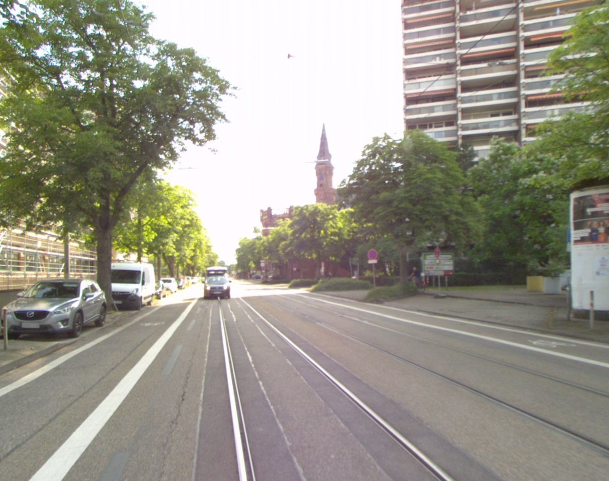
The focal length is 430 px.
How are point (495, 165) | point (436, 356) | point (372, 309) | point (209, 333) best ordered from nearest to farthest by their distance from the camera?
point (436, 356), point (209, 333), point (372, 309), point (495, 165)

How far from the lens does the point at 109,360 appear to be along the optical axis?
8.64 m

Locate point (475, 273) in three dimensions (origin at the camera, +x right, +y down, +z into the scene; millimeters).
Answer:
(13970, 2773, 35041)

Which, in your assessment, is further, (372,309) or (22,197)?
(372,309)

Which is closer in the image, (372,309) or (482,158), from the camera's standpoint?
(372,309)

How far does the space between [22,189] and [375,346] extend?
11316mm

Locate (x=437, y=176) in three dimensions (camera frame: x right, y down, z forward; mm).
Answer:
(7178, -3357, 23485)

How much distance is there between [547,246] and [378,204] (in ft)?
50.7

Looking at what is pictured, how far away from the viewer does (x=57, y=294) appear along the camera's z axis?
1393cm

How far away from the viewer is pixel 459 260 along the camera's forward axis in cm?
4079

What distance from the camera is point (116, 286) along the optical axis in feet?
68.2

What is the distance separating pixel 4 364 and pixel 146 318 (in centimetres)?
948

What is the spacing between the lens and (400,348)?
8939 mm

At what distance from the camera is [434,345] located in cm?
924

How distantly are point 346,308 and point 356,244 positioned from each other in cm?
3263

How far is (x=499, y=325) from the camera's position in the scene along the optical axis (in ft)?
41.6

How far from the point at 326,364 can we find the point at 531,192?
27457 mm

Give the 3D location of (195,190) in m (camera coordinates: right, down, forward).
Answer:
(-11.58, -5.17, 45.90)

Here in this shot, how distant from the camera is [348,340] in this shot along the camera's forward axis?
1040 centimetres

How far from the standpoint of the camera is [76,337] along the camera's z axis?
1156 centimetres

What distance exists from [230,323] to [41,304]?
574 cm

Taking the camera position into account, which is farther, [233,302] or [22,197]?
[233,302]

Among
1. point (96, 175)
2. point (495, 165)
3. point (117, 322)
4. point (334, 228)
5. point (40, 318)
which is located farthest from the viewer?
point (334, 228)
